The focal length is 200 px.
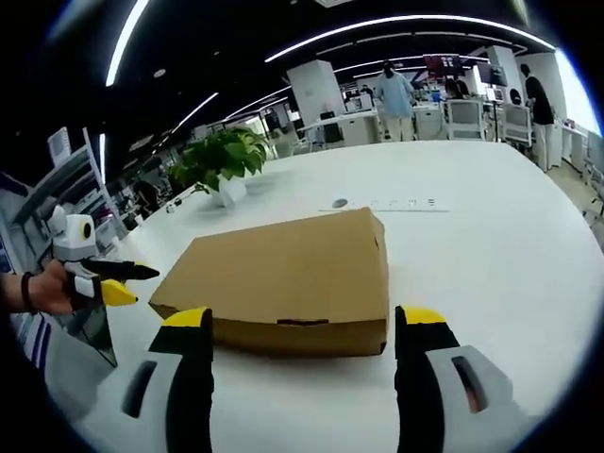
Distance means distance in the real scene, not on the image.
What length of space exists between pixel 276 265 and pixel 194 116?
265.52 inches

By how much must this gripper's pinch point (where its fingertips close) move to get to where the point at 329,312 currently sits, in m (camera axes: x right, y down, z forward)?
(0.008, 0.009, 0.004)

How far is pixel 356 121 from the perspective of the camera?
2644 millimetres

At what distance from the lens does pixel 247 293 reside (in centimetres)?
17.3

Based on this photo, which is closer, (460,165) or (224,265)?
(224,265)

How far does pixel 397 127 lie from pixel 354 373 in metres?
2.696

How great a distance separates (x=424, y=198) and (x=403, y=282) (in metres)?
0.229

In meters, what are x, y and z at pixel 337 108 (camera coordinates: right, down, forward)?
(0.942, -3.141, 4.719)

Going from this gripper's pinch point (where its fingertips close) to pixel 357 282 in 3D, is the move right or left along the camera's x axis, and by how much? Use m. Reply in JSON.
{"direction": "right", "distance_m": 0.031}

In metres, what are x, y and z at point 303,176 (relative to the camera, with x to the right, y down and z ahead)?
(0.002, -0.171, 0.721)

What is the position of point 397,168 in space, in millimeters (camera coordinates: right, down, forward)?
(288, -167, 539)

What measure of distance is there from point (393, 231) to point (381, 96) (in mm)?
2501

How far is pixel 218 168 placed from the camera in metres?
0.607

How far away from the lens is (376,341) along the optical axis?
0.136 meters

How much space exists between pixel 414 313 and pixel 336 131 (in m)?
4.624

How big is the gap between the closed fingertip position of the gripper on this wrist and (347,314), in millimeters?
22

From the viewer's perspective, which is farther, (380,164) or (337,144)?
(337,144)

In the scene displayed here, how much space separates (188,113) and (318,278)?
6.391 meters

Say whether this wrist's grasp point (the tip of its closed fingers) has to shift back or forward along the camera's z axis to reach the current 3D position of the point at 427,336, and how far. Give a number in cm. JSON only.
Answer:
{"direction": "back", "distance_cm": 6.0}

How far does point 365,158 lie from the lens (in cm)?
71.0

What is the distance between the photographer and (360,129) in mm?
2693

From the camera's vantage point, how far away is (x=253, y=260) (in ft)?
0.709

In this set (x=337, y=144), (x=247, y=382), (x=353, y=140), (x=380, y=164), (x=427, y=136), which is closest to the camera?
(x=247, y=382)

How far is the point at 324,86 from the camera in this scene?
14.261ft

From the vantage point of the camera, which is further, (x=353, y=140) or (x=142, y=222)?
(x=353, y=140)

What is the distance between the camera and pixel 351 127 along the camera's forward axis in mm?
2741

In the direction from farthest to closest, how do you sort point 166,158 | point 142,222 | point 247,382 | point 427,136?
point 166,158, point 427,136, point 142,222, point 247,382
